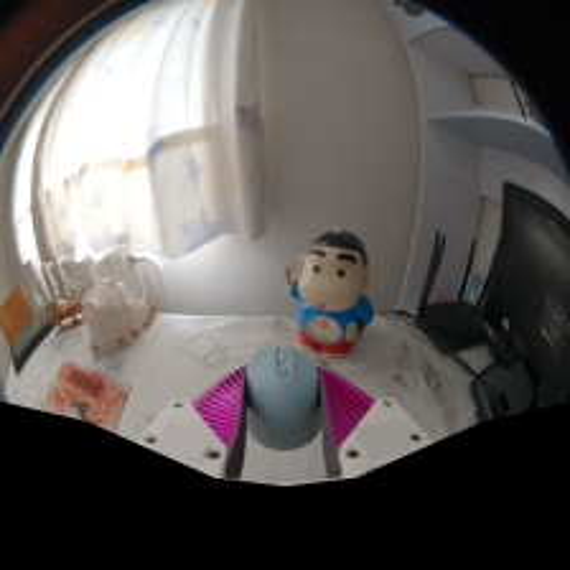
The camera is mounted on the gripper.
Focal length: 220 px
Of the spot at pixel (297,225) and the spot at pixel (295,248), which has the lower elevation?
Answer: The spot at pixel (295,248).
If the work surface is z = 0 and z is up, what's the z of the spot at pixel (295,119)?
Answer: Roughly 457 mm.
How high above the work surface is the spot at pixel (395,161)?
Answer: Roughly 360 mm.
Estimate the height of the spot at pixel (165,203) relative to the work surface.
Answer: Roughly 255 mm.
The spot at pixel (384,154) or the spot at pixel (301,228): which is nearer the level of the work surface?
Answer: The spot at pixel (301,228).
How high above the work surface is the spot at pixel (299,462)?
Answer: Roughly 0 mm.
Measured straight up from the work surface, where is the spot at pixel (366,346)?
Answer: Roughly 0 mm.
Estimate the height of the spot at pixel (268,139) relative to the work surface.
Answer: Roughly 397 mm.
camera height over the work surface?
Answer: Roughly 319 mm.
